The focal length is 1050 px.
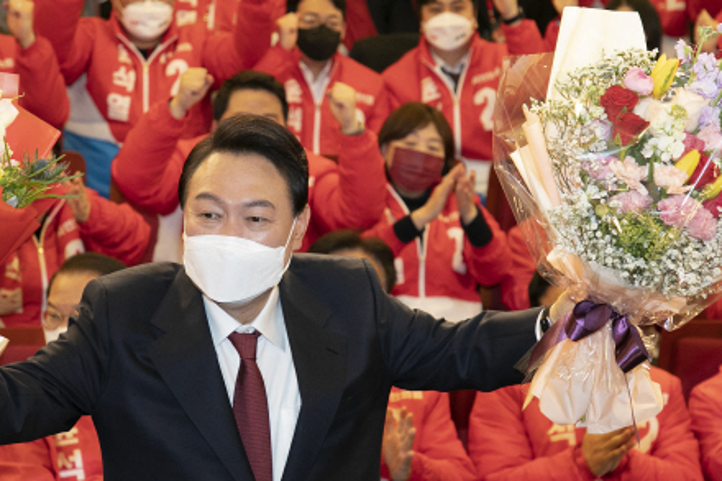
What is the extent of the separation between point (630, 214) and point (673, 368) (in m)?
2.07

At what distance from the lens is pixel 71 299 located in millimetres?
2729

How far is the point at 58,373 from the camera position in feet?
4.95

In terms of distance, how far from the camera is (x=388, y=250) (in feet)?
10.5

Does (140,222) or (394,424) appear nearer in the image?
(394,424)

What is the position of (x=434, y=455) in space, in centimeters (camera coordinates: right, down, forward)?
(20, 60, 290)

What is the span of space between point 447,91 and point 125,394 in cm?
324

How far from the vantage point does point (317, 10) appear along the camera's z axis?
4.59 meters

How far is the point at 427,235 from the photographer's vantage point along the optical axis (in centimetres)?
374

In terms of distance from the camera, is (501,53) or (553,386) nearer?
(553,386)

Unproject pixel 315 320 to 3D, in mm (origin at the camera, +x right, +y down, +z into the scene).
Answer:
(-73, 131, 1693)

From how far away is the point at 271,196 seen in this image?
1615 mm

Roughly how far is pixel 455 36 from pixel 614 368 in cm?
316

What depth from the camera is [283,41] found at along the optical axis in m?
4.36

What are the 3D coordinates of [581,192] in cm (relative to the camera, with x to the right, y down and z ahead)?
(32, -7, 152)

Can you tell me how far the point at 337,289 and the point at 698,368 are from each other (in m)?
2.02

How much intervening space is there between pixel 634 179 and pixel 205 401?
70 cm

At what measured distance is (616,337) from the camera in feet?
5.31

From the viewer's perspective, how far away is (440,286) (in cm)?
373

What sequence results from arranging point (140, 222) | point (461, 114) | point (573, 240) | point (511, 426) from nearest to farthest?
point (573, 240) < point (511, 426) < point (140, 222) < point (461, 114)

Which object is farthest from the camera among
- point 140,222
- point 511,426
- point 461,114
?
point 461,114

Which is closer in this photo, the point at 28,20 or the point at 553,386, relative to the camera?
the point at 553,386

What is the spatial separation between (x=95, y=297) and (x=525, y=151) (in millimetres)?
713
